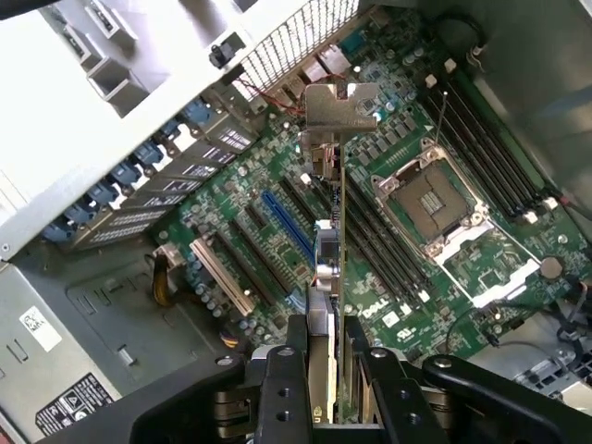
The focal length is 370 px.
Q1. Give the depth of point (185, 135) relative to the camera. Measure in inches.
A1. 9.2 inches

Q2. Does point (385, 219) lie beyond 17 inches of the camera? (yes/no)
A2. no

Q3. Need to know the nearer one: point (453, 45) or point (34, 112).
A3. point (453, 45)

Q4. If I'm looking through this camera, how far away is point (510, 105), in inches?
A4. 11.8 inches

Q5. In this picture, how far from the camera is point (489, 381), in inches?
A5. 3.6 inches

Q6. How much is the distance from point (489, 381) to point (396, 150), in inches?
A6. 10.4 inches

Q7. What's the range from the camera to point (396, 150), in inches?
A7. 12.9 inches

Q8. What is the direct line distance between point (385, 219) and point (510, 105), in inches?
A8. 5.5 inches

